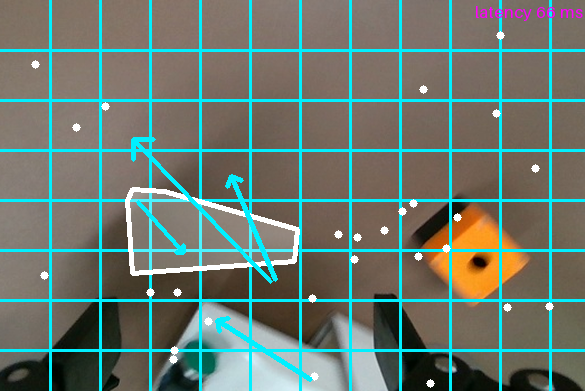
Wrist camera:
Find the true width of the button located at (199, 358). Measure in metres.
The breadth of the button located at (199, 358) is about 0.037 meters.
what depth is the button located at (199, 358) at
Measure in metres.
The distance from the camera to the button located at (199, 358) is 0.467 meters.
